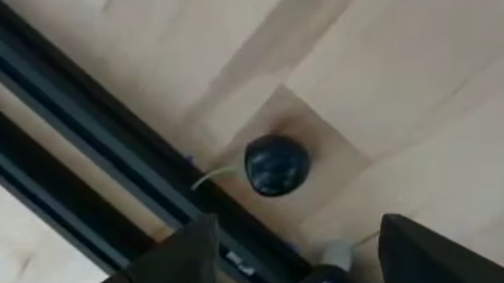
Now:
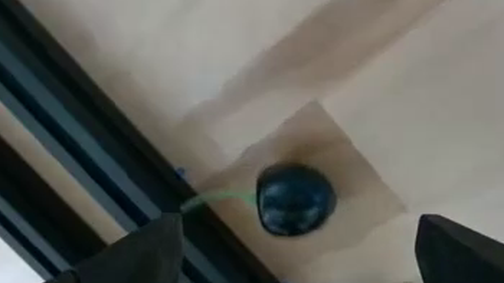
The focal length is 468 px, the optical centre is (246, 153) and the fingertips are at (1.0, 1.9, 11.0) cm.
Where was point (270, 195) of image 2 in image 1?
[257, 163]
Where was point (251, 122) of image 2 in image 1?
[237, 109]
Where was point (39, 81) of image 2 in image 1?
[70, 99]
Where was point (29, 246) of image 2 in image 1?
[83, 239]
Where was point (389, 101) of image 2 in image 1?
[338, 74]
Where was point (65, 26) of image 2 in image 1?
[86, 56]
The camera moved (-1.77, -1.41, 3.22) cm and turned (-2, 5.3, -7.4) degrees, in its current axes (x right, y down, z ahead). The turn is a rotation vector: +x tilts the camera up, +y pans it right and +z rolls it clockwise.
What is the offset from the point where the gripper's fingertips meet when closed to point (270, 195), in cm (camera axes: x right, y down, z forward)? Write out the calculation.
Match in image 1: (257, 163)
Lens distortion: small
Corrected for the turn = (257, 163) rotated by (2, -5.3, 7.4) degrees = (213, 145)
Shift in x = 213 − 270 = -57 px
Pixels from centre = 213 − 246 = -33 px
Depth = (focal length × move right − pixels from centre × move ahead) ÷ shift = (468 × (-1.77) − (-33) × 3.22) ÷ (-57) = (-828.36 − (-106.26)) ÷ (-57) = -722.1 ÷ (-57) = 12.7 cm
Right of the camera = (x − centre x) × depth ÷ focal length = (270 − 246) × 12.7 ÷ 468 = 0.7 cm
Down from the camera = (y − centre y) × depth ÷ focal length = (195 − 153) × 12.7 ÷ 468 = 1.1 cm
From the fingertips = (right, down, depth) − fingertips = (0.7, 1.1, 12.7) − (1.0, 1.9, 11.0) = (-0.3, -0.8, 1.7) cm
Would closing now pinch that exact spot? no
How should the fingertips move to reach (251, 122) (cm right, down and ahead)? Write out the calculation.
Match in image 1: (237, 109)
Lens distortion: small
Corrected for the turn = (237, 109) rotated by (2, -5.3, 7.4) degrees = (200, 89)
Shift in x = 200 − 251 = -51 px
Pixels from centre = 200 − 246 = -46 px
Depth = (focal length × move right − pixels from centre × move ahead) ÷ shift = (468 × (-1.77) − (-46) × 3.22) ÷ (-51) = (-828.36 − (-148.12)) ÷ (-51) = -680.24 ÷ (-51) = 13.3 cm
Right of the camera = (x − centre x) × depth ÷ focal length = (251 − 246) × 13.3 ÷ 468 = 0.1 cm
Down from the camera = (y − centre y) × depth ÷ focal length = (122 − 153) × 13.3 ÷ 468 = -0.9 cm
From the fingertips = (right, down, depth) − fingertips = (0.1, -0.9, 13.3) − (1.0, 1.9, 11.0) = (-0.9, -2.8, 2.3) cm
Would closing now pinch that exact spot? no
